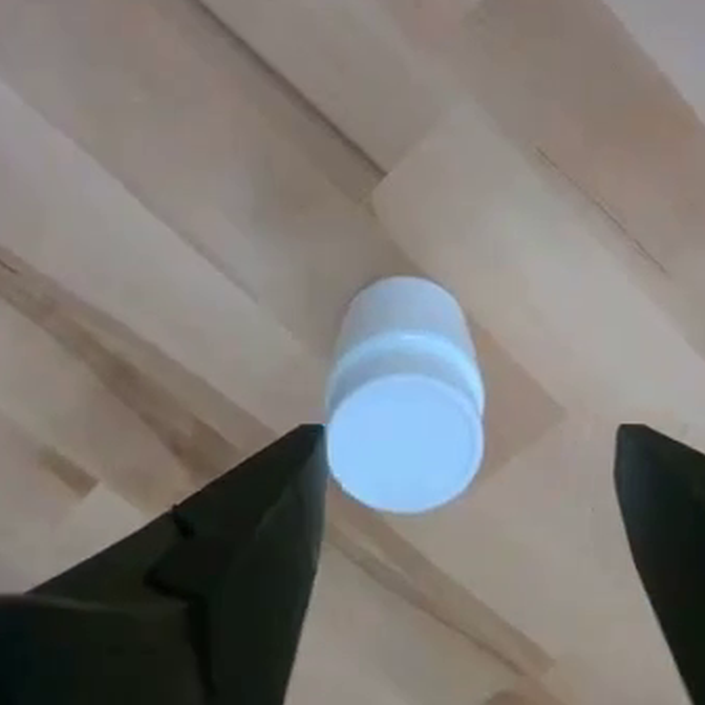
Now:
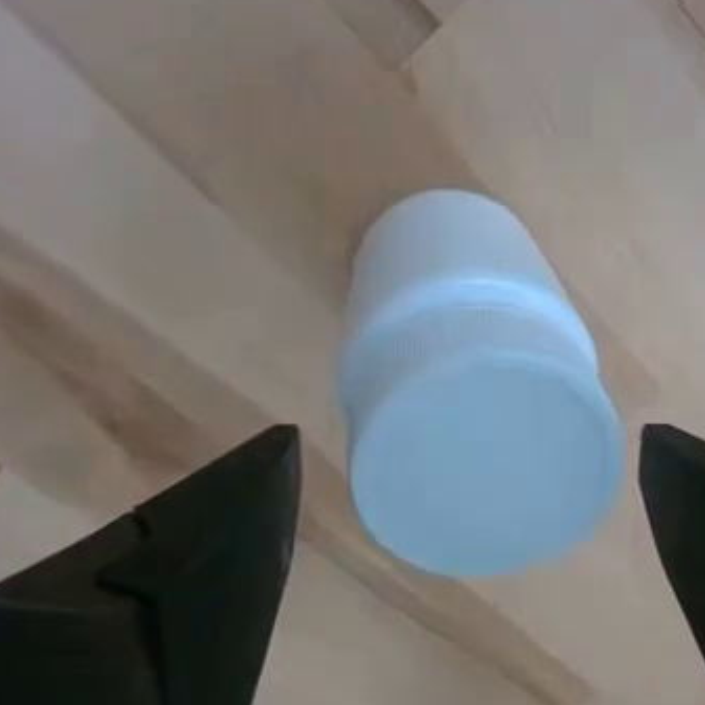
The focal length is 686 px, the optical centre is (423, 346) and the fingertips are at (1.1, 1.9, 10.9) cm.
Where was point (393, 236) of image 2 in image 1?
[363, 307]
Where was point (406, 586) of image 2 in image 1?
[392, 567]
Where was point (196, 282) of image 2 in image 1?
[235, 347]
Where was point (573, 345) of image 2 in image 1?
[457, 372]
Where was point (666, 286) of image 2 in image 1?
[559, 336]
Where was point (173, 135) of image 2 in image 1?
[219, 250]
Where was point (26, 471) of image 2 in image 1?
[115, 484]
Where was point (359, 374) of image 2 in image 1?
[334, 395]
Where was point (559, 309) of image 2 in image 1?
[459, 354]
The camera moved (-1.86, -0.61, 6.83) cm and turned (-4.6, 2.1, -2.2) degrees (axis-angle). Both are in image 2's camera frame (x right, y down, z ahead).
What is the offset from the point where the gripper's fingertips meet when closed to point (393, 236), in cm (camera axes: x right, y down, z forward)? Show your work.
Same point in image 1: (363, 307)
Lens distortion: small
With the camera's turn undone = (363, 307) rotated by (4.6, -2.1, 2.2) degrees = (340, 248)
Parallax in x = 340 - 393 = -53 px
Pixels from centre = 340 - 423 = -83 px
Depth = (focal length * move right - pixels from centre * move ahead) / parallax = (686 * (-1.86) - (-83) * 6.83) / (-53) = (-1275.96 - (-566.89)) / (-53) = -709.07 / (-53) = 13.4 cm
Right of the camera = (x - centre x) * depth / focal length = (393 - 423) * 13.4 / 686 = -0.6 cm
Down from the camera = (y - centre y) * depth / focal length = (236 - 346) * 13.4 / 686 = -2.1 cm
Offset = (right, down, depth) - fingertips = (-0.6, -2.1, 13.4) - (1.1, 1.9, 10.9) = (-1.7, -4.0, 2.5) cm
Between the fingers? no
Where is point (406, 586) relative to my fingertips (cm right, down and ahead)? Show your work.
Same point in image 1: (392, 567)
Lens distortion: small
With the camera's turn undone = (392, 567) rotated by (4.6, -2.1, 2.2) degrees = (360, 506)
Parallax in y = 506 - 586 = -80 px
Pixels from centre = 506 - 346 = 160 px
Depth = (focal length * move down - pixels from centre * move ahead) / parallax = (686 * (-0.61) - 160 * 6.83) / (-80) = (-418.46 - 1092.8) / (-80) = -1511.26 / (-80) = 18.9 cm
Right of the camera = (x - centre x) * depth / focal length = (406 - 423) * 18.9 / 686 = -0.5 cm
Down from the camera = (y - centre y) * depth / focal length = (586 - 346) * 18.9 / 686 = 6.6 cm
Offset = (right, down, depth) - fingertips = (-0.5, 6.6, 18.9) - (1.1, 1.9, 10.9) = (-1.6, 4.7, 8.0) cm
Between the fingers? no
